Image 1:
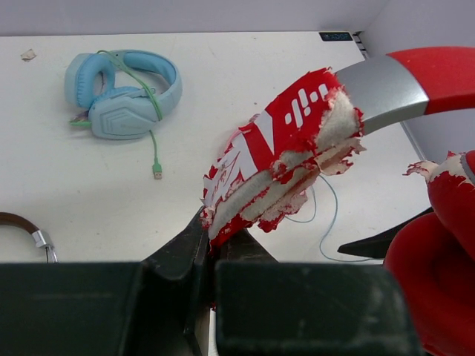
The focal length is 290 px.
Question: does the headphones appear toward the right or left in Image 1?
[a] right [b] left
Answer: [b] left

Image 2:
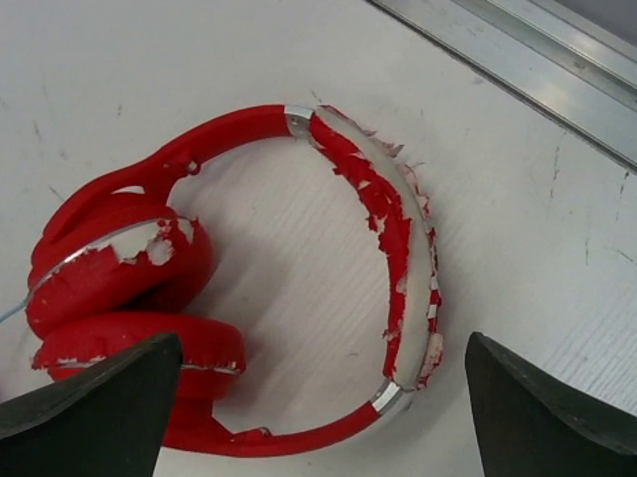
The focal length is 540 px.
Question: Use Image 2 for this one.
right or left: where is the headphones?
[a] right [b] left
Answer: [b] left

